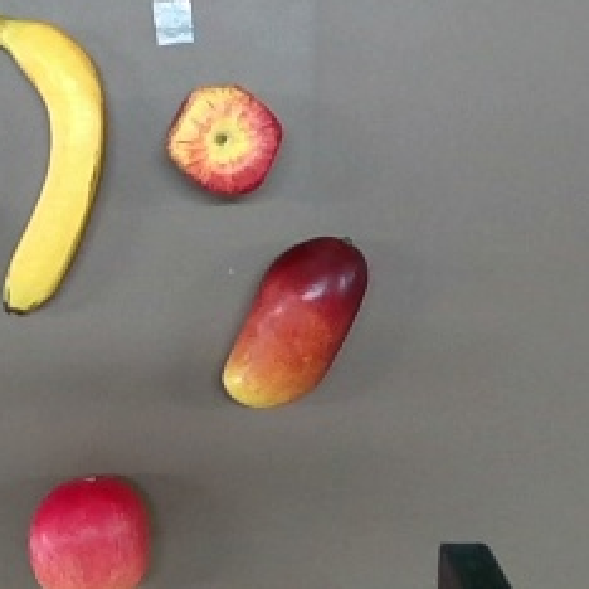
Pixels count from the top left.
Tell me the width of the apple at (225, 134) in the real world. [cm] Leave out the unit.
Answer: 6.5
